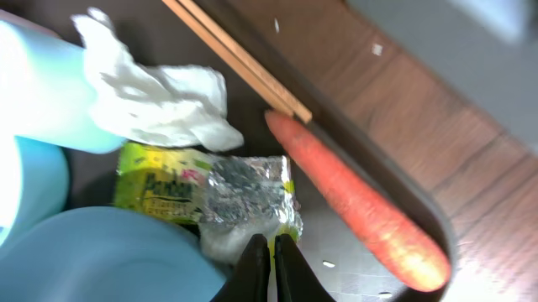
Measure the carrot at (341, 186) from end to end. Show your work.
Physical size ≈ 13.5 cm
Edge pixels: (267, 112), (441, 286)
Apparent size = √((441 - 267)² + (286 - 112)²) = 246 px
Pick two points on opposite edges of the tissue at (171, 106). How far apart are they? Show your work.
Physical size ≈ 10.8 cm
Edge pixels: (84, 60), (242, 143)
Apparent size = √((242 - 84)² + (143 - 60)²) = 178 px
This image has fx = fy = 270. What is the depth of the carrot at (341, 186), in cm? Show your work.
Depth = focal length · physical size / apparent size = 270 · 13.5 / 246 = 14.8 cm
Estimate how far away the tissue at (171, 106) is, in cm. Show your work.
Depth = focal length · physical size / apparent size = 270 · 10.8 / 178 = 16.4 cm
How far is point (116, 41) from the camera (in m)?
0.17
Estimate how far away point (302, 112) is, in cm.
17.9
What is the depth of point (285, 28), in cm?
19.5
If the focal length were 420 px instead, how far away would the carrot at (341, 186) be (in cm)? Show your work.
Depth = focal length · physical size / apparent size = 420 · 13.5 / 246 = 23.0 cm
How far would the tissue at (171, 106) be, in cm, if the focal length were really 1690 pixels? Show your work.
Depth = focal length · physical size / apparent size = 1690 · 10.8 / 178 = 102.5 cm
